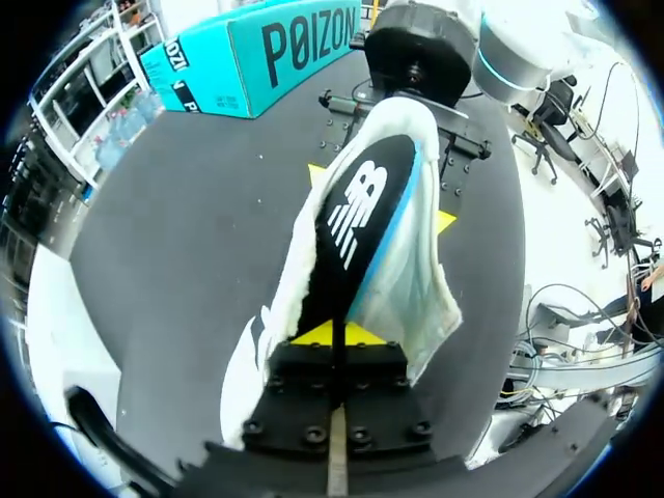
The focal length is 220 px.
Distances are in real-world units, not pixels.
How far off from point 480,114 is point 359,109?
350mm

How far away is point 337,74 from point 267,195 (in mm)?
300

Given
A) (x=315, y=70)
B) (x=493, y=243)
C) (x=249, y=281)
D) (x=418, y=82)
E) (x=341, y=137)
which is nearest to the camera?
(x=418, y=82)

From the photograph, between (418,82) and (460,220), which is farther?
(460,220)

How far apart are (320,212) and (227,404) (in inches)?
7.17

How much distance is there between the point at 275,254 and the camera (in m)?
0.19

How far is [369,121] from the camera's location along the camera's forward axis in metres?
0.12

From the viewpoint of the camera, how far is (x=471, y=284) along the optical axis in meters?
0.19

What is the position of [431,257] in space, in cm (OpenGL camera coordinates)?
(5.0, -0.7, -10.8)

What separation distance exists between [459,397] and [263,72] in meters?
0.44

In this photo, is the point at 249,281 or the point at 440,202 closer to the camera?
the point at 440,202

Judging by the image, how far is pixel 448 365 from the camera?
157 millimetres

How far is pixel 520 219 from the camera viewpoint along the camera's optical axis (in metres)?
0.22

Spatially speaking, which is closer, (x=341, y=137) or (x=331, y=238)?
(x=331, y=238)

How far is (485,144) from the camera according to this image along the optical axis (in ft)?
0.41

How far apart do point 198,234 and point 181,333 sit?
0.10m

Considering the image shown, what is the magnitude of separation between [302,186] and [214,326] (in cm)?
16.2

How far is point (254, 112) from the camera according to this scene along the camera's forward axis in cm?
25.3

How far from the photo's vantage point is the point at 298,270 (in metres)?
0.11

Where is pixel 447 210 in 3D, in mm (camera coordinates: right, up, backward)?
(81, 25, -143)

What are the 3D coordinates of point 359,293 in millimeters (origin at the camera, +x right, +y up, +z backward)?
(11, -23, -103)

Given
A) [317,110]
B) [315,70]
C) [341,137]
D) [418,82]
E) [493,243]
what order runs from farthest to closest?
[315,70] > [317,110] > [493,243] > [341,137] > [418,82]

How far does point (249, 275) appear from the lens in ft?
0.60
